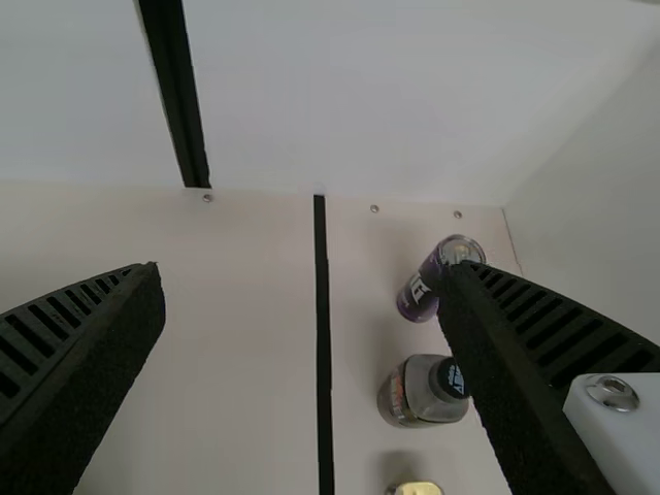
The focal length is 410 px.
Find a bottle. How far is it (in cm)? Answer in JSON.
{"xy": [423, 394], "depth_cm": 38.6}
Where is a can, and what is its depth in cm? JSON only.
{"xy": [418, 303], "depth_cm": 51.5}
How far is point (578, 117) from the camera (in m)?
0.516
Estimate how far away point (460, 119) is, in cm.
51.2
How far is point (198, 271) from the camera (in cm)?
54.8
